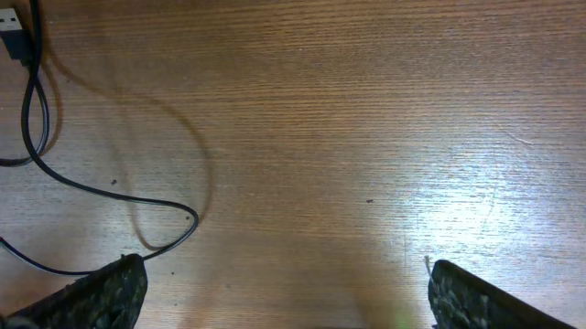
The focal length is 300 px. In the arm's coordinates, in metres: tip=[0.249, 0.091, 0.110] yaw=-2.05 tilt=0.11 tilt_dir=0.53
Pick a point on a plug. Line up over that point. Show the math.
Plug: pixel (15, 36)
Going straight down, the gripper lands at: (307, 150)
Gap right in the image ~ -0.193 m
Gap up in the image ~ 0.074 m
Image right, in the arm's axes = (cos(yaw), sin(yaw)) = (cos(-2.05), sin(-2.05)) = (-0.461, -0.887)
Image up, in the arm's axes = (-sin(yaw), cos(yaw)) = (0.887, -0.461)
Move = gap right * image right + gap up * image up = -0.193 * (-0.461, -0.887) + 0.074 * (0.887, -0.461) = (0.155, 0.137) m
Target = tip + move = (0.249, 0.091) + (0.155, 0.137) = (0.404, 0.228) m
Length of the move = sqrt(0.155**2 + 0.137**2) = 0.207 m
Lined up already (within 0.02 m)? 0.207 >= 0.02, so no
